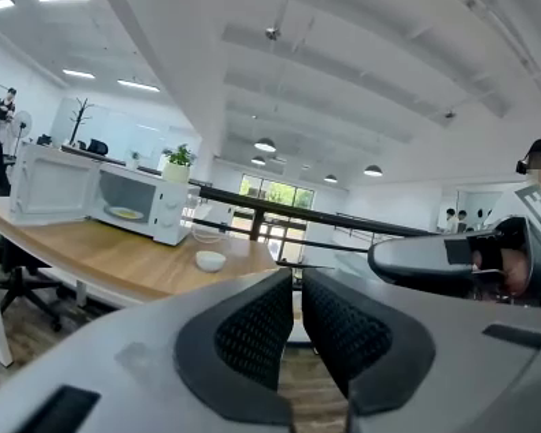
> Please report the distance between the lens and the microwave @ column 118, row 202. Measure in cm. Tell me briefly.
99 centimetres from the camera.
> Please report the distance between the lens and the surface at column 327, row 161. Measure in cm. Tell me briefly.
612 centimetres from the camera.
> Please report the distance between the lens and the surface at column 223, row 0. Measure in cm. Tell me briefly.
192 centimetres from the camera.
> Please report the distance between the lens and the surface at column 161, row 133. Measure in cm. Tell me briefly.
476 centimetres from the camera.
> Please report the distance between the lens and the surface at column 320, row 40. Measure in cm. Tell me briefly.
242 centimetres from the camera.
> Please report the distance between the lens and the surface at column 181, row 53. Measure in cm. Tell me briefly.
203 centimetres from the camera.
